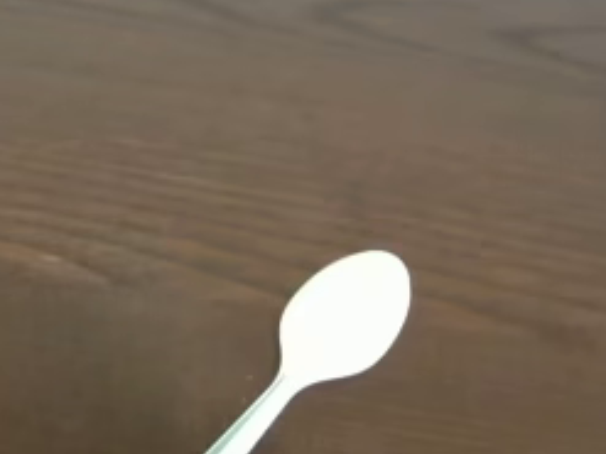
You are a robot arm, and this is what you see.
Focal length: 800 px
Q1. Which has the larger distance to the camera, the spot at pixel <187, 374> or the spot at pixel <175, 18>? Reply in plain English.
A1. Between the spot at pixel <187, 374> and the spot at pixel <175, 18>, the one lying at greater depth is the spot at pixel <175, 18>.

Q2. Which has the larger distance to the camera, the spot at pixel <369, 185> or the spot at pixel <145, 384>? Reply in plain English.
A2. Between the spot at pixel <369, 185> and the spot at pixel <145, 384>, the one lying at greater depth is the spot at pixel <369, 185>.

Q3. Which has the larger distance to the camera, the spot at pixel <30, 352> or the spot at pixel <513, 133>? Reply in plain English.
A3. Between the spot at pixel <30, 352> and the spot at pixel <513, 133>, the one lying at greater depth is the spot at pixel <513, 133>.

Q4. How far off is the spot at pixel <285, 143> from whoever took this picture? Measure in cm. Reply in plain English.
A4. The spot at pixel <285, 143> has a depth from the camera of 37.7 centimetres.

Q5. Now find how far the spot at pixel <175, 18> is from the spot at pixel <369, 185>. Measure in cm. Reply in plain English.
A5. The 3D distance between the spot at pixel <369, 185> and the spot at pixel <175, 18> comes to 16.6 centimetres.

